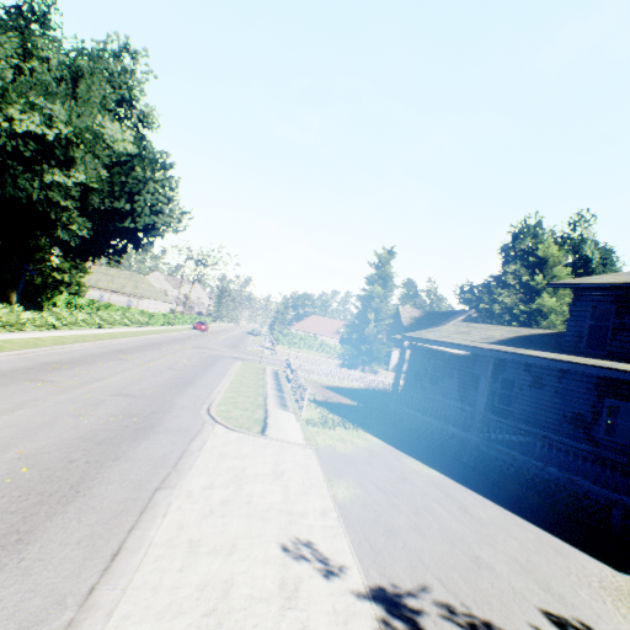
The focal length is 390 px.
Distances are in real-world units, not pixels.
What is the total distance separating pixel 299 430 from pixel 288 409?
3.32m

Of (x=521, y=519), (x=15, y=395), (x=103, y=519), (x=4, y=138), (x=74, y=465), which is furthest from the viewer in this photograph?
(x=4, y=138)

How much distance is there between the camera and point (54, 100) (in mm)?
24632

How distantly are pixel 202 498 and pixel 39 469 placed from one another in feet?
10.1

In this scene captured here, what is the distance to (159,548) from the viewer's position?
592 centimetres

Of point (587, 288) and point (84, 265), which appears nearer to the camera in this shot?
point (587, 288)

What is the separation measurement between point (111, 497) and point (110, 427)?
4.08 metres

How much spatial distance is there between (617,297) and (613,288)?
430mm

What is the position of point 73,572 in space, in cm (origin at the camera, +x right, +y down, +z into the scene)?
(-301, 324, 514)

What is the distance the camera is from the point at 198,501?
752 centimetres

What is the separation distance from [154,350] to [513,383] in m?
23.7

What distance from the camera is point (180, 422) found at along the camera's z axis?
12471 millimetres

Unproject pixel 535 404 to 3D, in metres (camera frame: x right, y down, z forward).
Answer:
(10.26, 4.16, 17.50)

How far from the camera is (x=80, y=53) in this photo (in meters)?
31.4

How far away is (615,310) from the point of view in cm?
1535

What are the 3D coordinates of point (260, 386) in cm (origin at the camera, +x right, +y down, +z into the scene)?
(-291, 396, 2168)

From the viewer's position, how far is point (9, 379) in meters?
13.7

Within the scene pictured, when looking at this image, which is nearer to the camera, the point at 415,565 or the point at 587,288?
the point at 415,565

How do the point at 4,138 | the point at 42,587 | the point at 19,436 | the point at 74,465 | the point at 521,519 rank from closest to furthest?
the point at 42,587 < the point at 74,465 < the point at 19,436 < the point at 521,519 < the point at 4,138

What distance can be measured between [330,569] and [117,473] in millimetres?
4729

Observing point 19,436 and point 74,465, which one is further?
point 19,436

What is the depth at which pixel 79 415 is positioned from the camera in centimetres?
1134

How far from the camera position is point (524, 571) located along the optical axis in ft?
23.5
